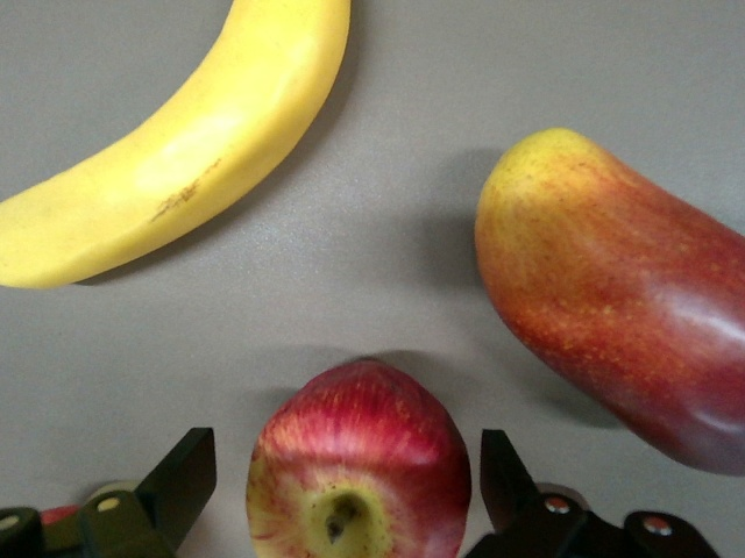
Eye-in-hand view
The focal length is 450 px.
In this wrist-cam shot, is the banana on the left or the right side of the fingers? Format: JSON
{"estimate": "left"}

Say the depth of the banana. In centimeters, please. Format: JSON
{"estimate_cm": 14.2}

Do you know how far the fingertips are from the apple at column 361, row 470? In centimeters, please. Format: JSON
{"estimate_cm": 4.5}

To center the gripper's aim on the banana, which vertical direction in the camera picture? Format: JSON
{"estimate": "up"}

